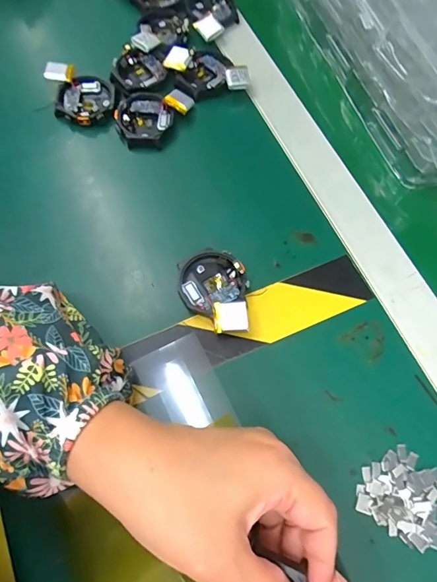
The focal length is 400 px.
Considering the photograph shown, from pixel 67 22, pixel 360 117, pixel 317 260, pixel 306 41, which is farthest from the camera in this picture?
pixel 67 22

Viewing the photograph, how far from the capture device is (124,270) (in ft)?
0.98

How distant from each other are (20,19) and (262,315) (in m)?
0.48

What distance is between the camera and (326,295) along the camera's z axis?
0.29 metres

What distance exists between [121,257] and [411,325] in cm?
22.0

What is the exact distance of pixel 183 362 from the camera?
0.27m

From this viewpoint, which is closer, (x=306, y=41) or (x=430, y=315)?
(x=430, y=315)

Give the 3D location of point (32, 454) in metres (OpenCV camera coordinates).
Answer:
(-0.084, 0.074, 0.178)

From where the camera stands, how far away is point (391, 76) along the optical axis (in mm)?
327

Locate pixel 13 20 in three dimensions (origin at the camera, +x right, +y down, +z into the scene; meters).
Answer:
(-0.245, -0.323, 0.472)

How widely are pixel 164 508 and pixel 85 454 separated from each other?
0.141 feet

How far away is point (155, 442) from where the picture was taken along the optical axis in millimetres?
182

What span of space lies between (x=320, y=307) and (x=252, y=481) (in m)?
0.15

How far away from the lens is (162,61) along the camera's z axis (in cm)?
37.0

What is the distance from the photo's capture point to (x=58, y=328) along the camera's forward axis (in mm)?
229

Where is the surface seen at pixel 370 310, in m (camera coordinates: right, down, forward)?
(0.112, 0.014, 0.291)

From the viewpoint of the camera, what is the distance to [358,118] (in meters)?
0.38

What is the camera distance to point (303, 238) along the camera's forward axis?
313 mm

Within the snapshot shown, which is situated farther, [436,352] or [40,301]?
[436,352]

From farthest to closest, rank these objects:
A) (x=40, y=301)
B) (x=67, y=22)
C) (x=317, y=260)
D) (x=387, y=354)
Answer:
(x=67, y=22), (x=317, y=260), (x=387, y=354), (x=40, y=301)

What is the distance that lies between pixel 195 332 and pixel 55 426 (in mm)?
119

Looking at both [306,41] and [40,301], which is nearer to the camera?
[40,301]

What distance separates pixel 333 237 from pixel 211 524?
0.23 metres
